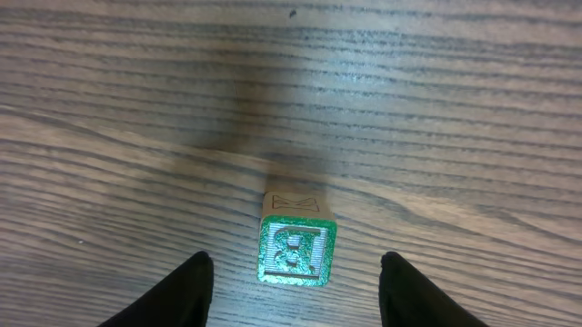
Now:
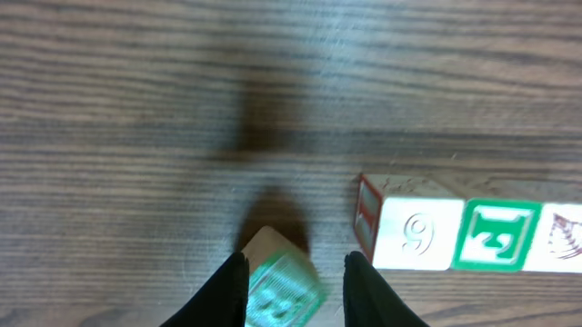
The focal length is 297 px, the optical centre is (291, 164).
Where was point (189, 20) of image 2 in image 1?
[355, 242]
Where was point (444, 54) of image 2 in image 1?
[527, 288]
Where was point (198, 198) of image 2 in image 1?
out of view
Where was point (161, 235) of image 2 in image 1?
out of view
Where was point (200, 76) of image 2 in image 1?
[351, 278]
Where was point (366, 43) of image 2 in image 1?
[474, 273]
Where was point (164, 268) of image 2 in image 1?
out of view
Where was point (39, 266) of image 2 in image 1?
out of view
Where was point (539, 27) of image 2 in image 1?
out of view
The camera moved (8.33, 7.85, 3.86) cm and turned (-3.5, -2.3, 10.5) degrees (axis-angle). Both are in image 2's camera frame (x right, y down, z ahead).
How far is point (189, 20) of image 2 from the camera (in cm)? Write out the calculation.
Match in image 1: (355, 242)
Lens distortion: small
Corrected for the turn = (355, 242) rotated by (3.5, 2.3, -10.5) degrees = (378, 210)
Shift in y = 210 − 20 = 190 px
Pixels from centre = 210 − 164 = 46 px
Depth = (focal length × move down − pixels from centre × move ahead) ÷ shift = (297 × 7.85 − 46 × 3.86) ÷ 190 = (2331.45 − 177.56) ÷ 190 = 2153.89 ÷ 190 = 11.3 cm
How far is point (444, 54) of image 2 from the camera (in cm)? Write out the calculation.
Match in image 1: (527, 288)
Lens distortion: small
Corrected for the turn = (527, 288) rotated by (3.5, 2.3, -10.5) degrees = (560, 225)
Shift in y = 225 − 54 = 171 px
Pixels from centre = 225 − 164 = 61 px
Depth = (focal length × move down − pixels from centre × move ahead) ÷ shift = (297 × 7.85 − 61 × 3.86) ÷ 171 = (2331.45 − 235.46) ÷ 171 = 2095.99 ÷ 171 = 12.3 cm
